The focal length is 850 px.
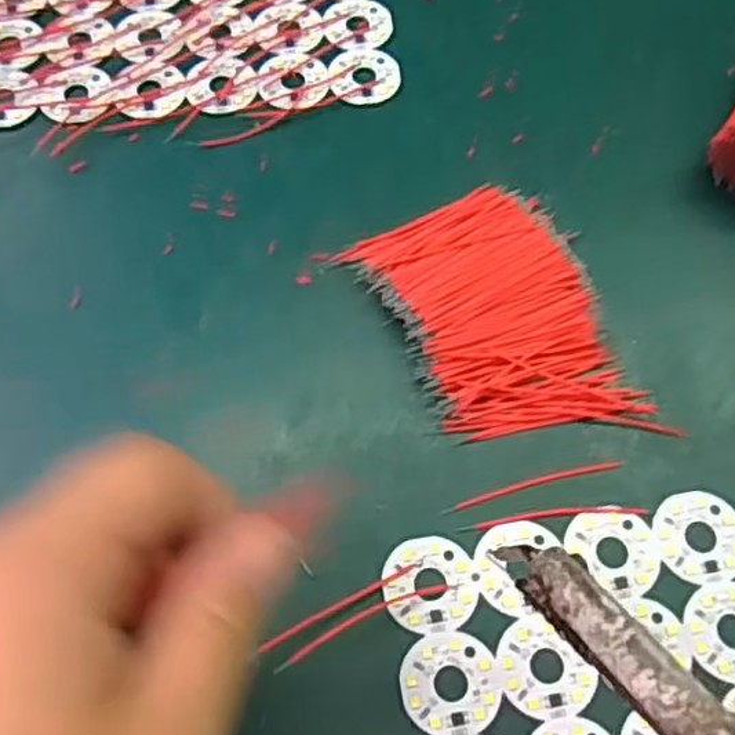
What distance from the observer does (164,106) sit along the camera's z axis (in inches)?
14.08

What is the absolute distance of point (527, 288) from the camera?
12.21 inches

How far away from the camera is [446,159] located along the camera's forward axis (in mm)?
352

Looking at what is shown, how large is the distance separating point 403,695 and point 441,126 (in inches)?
8.88

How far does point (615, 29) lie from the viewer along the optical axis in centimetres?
38.2

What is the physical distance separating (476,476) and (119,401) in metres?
0.128

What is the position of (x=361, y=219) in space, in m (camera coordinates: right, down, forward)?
(-0.002, -0.059, 0.337)

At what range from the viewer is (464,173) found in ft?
1.147

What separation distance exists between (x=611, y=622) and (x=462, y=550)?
8.2 cm

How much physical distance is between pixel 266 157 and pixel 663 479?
0.197m

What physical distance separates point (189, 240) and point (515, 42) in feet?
0.565

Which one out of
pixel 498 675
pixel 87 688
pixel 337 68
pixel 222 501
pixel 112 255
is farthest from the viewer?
pixel 337 68

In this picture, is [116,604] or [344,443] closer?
[116,604]

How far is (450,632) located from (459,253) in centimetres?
13.5

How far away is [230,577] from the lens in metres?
0.180

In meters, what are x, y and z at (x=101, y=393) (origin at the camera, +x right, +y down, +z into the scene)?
(-0.095, 0.009, 0.301)

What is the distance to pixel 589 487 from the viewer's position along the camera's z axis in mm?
293

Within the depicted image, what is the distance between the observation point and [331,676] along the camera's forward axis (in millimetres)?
262

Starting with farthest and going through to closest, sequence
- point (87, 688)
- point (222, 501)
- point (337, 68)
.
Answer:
point (337, 68) > point (222, 501) > point (87, 688)

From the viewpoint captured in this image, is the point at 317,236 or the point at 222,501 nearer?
the point at 222,501

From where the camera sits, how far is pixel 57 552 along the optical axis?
0.155 m

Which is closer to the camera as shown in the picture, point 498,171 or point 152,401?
point 152,401

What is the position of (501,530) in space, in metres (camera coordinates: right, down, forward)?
(0.045, 0.055, 0.285)
